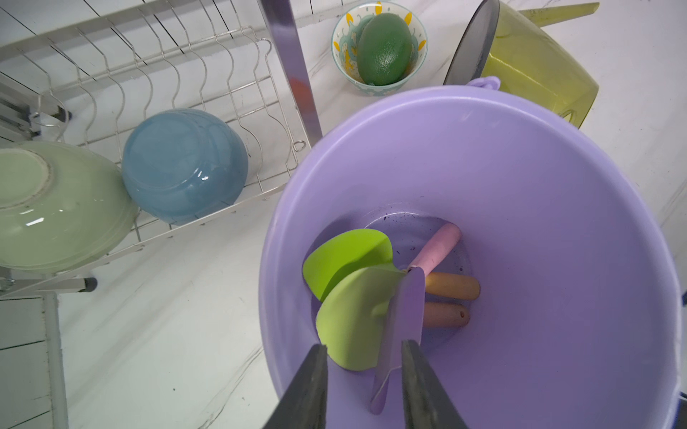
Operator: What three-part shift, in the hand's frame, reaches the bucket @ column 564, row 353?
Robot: 130 mm right; 53 mm down; 36 mm forward
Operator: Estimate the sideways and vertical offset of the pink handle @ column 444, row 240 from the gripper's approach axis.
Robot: 89 mm right; 42 mm down
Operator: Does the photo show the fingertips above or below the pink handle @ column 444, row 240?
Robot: below
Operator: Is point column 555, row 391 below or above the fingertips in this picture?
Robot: below
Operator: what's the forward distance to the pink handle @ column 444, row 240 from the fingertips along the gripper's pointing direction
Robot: 143 mm
